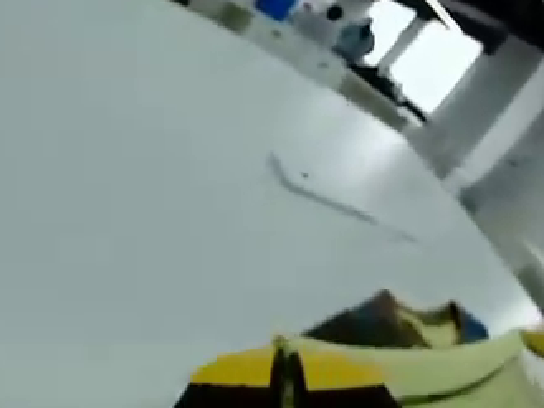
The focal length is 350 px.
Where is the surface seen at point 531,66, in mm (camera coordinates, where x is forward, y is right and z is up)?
(3258, 3231, 1715)

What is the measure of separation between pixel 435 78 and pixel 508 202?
2.135 metres

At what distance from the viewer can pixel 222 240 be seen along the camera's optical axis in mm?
211

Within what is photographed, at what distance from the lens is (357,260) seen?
0.962 ft

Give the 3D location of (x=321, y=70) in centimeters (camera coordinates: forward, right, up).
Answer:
(230.0, 34.0, 92.8)

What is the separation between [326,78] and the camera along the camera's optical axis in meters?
2.348

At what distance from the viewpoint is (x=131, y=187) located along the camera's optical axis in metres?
0.196

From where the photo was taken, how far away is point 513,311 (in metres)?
0.486

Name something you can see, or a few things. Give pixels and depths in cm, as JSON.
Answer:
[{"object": "pale yellow garment", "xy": [468, 384], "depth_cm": 20.3}]

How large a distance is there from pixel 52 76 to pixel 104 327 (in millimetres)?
207

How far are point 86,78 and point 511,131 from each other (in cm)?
482.5

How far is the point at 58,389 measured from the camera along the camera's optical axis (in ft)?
0.306

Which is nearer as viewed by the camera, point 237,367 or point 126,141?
point 237,367

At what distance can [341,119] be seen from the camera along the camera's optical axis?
704 mm

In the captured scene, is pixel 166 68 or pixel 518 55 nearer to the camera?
pixel 166 68

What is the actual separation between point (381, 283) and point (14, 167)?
0.281 meters

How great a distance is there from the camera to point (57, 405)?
0.289ft

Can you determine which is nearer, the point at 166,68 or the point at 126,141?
the point at 126,141
